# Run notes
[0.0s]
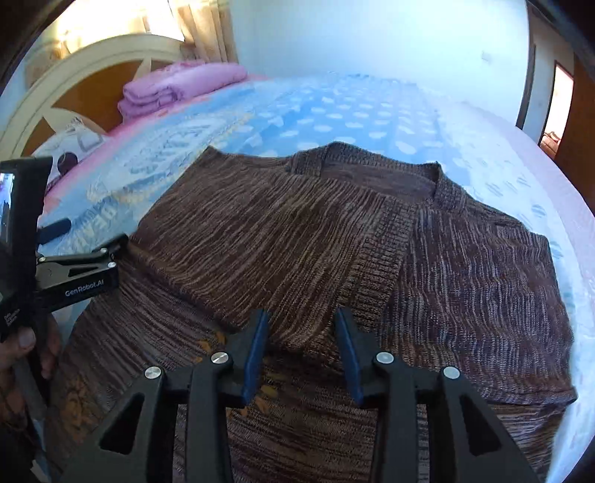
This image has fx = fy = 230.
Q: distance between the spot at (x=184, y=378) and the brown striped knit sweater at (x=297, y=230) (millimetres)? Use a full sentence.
The straight-line distance between the spot at (x=184, y=378) and the brown striped knit sweater at (x=297, y=230) is 124mm.
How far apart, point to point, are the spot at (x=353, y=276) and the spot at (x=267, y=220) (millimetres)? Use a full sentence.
A string stretched from the spot at (x=353, y=276) to the spot at (x=267, y=220) would measure 86mm.
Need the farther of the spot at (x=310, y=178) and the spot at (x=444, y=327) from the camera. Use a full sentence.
Checking the spot at (x=310, y=178) against the spot at (x=444, y=327), the farther from the camera turns out to be the spot at (x=310, y=178).
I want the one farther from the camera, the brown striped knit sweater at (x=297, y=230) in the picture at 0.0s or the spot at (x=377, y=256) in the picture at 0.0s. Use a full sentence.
Seen from the camera, of the brown striped knit sweater at (x=297, y=230) in the picture at 0.0s and the spot at (x=377, y=256) in the picture at 0.0s the further one is the brown striped knit sweater at (x=297, y=230) in the picture at 0.0s.
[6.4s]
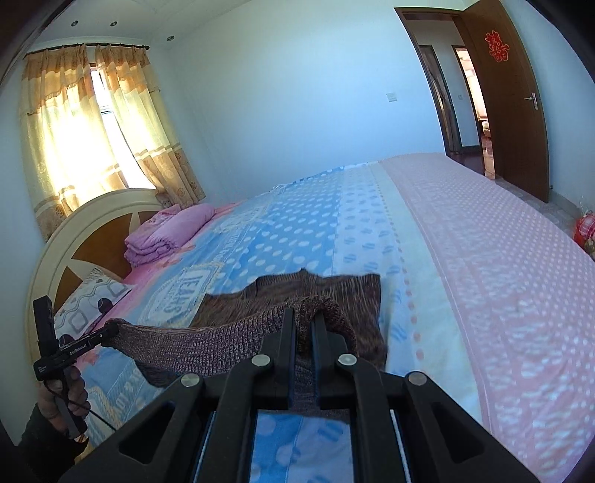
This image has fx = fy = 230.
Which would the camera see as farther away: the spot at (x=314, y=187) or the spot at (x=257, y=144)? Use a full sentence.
Depth comparison of the spot at (x=314, y=187) and the spot at (x=257, y=144): the farther is the spot at (x=257, y=144).
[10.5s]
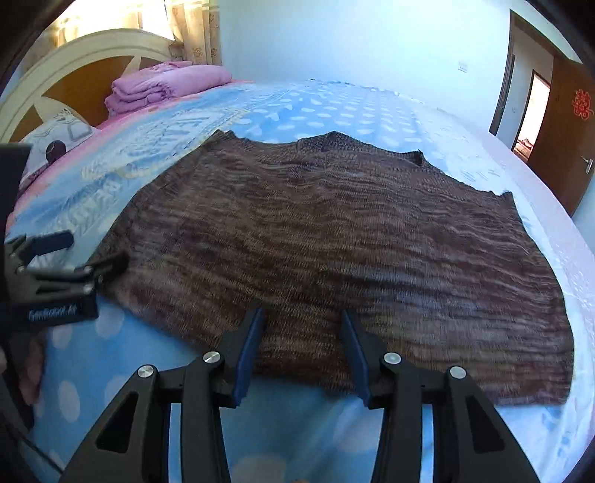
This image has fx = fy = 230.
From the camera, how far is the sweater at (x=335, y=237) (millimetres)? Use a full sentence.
Measured from the camera, the sweater at (x=335, y=237) is 152mm away.
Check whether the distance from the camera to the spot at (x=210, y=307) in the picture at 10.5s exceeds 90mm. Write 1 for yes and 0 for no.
1
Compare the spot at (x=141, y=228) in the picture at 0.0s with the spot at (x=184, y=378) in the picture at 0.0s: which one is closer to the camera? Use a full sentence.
Between the spot at (x=184, y=378) in the picture at 0.0s and the spot at (x=141, y=228) in the picture at 0.0s, the nearer to the camera turns out to be the spot at (x=184, y=378) in the picture at 0.0s.
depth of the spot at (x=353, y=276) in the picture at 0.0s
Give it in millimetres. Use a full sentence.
The spot at (x=353, y=276) in the picture at 0.0s sits 132mm from the camera.
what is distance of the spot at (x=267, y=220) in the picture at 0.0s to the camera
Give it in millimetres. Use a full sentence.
By my estimate, the spot at (x=267, y=220) in the picture at 0.0s is 180mm from the camera.
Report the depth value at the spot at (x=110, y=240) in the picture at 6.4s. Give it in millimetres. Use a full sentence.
The camera's distance to the spot at (x=110, y=240) in the picture at 6.4s comes out to 1074mm.
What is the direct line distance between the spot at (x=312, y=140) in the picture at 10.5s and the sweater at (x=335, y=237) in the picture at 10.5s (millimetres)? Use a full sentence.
The segment joining the spot at (x=312, y=140) in the picture at 10.5s and the sweater at (x=335, y=237) in the picture at 10.5s has a length of 182mm.
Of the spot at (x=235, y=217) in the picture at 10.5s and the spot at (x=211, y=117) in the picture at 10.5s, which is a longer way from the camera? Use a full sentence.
Between the spot at (x=235, y=217) in the picture at 10.5s and the spot at (x=211, y=117) in the picture at 10.5s, the more distant from the lens is the spot at (x=211, y=117) in the picture at 10.5s.
